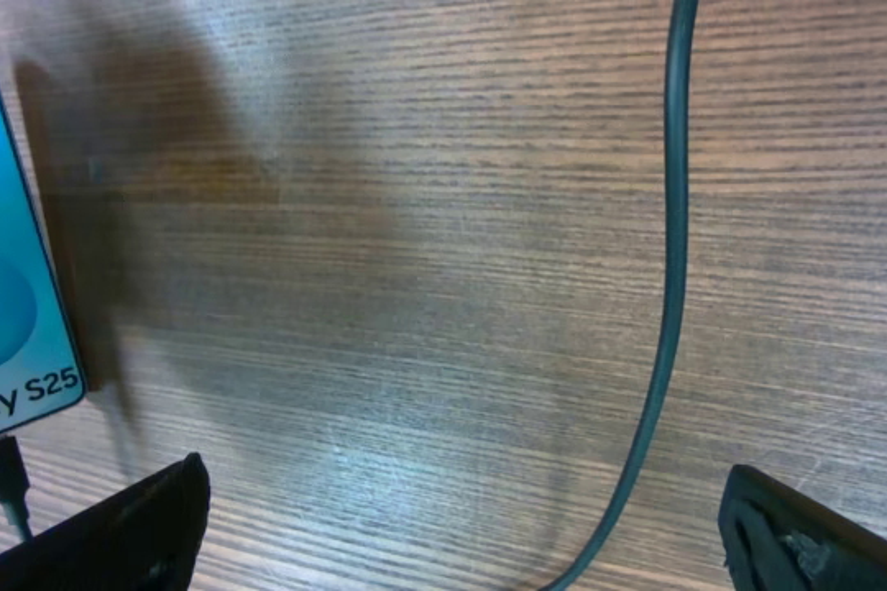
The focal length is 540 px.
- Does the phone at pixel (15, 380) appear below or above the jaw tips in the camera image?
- In the camera image, the phone at pixel (15, 380) is above the jaw tips.
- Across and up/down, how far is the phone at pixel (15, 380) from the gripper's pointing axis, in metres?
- The in-plane displacement from the gripper axis to the phone at pixel (15, 380) amounts to 0.170 meters left and 0.041 meters down.
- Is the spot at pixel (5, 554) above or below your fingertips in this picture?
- In the picture, the spot at pixel (5, 554) is below the fingertips.
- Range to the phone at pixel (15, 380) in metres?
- The picture puts the phone at pixel (15, 380) at a depth of 0.199 meters.
